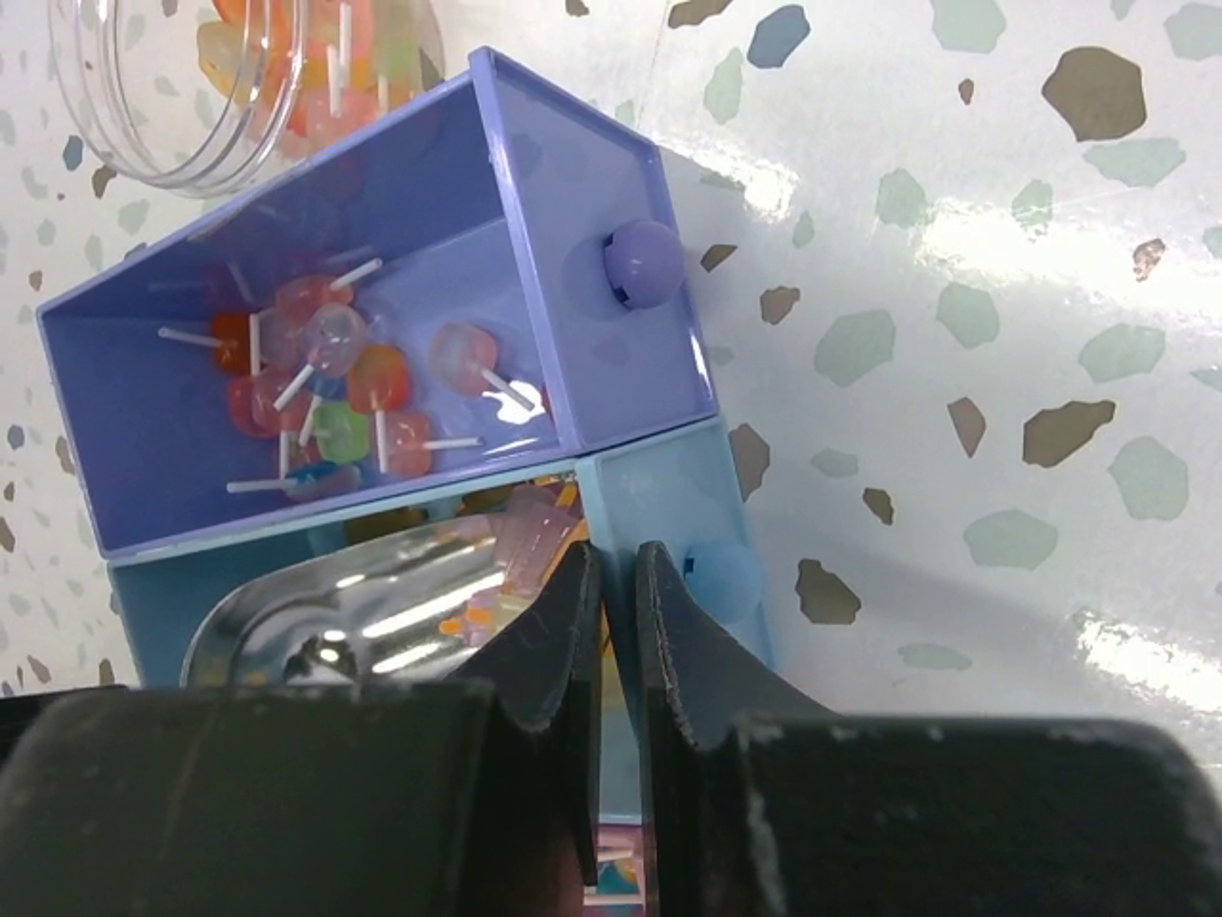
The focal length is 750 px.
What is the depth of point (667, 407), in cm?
17.1
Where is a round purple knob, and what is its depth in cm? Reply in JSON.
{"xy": [642, 256], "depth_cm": 15.5}
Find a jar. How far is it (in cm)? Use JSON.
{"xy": [298, 71], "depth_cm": 19.7}
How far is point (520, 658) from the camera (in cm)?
8.8
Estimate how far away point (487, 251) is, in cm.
21.5
